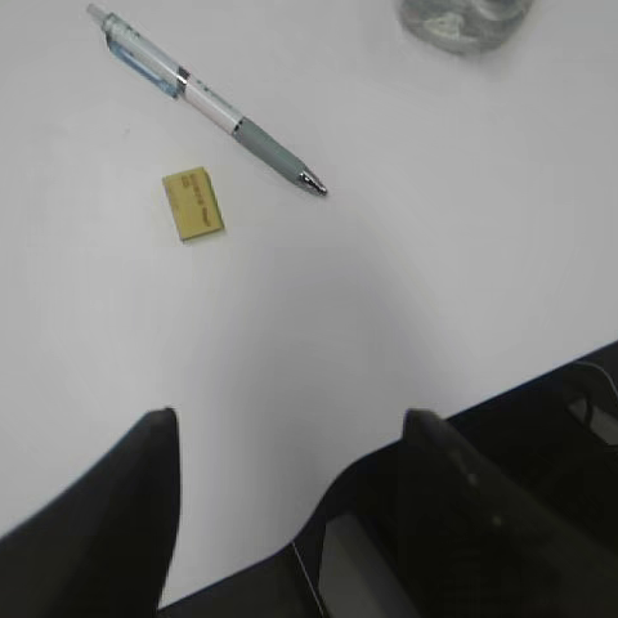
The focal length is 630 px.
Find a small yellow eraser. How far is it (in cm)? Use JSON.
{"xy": [189, 192], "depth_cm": 30.6}
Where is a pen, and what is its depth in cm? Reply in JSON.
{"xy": [129, 45], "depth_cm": 31.0}
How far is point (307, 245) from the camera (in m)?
0.319
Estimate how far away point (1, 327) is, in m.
0.310
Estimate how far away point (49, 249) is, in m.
0.313
